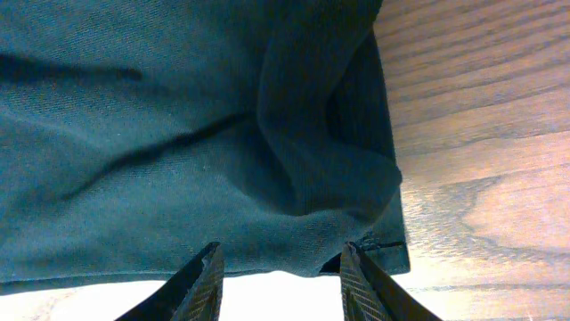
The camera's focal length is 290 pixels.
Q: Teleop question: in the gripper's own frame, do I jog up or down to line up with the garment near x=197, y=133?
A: Move up.
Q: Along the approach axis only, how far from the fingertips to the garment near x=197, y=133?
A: Something like 4.6 centimetres.
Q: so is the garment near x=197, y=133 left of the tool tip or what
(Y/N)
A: Y.
